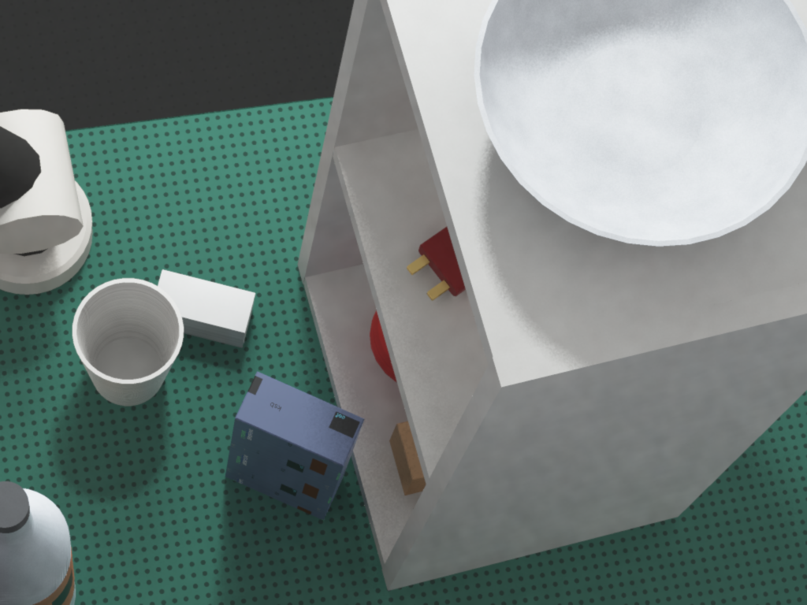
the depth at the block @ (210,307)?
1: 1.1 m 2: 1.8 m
2
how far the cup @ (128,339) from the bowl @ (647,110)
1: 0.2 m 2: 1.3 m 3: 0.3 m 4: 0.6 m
4
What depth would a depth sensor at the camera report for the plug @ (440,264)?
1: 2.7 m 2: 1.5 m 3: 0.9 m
2
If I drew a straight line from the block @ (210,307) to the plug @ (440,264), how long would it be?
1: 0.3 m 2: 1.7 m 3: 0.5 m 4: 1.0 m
1
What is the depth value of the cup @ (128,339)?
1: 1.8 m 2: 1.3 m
1
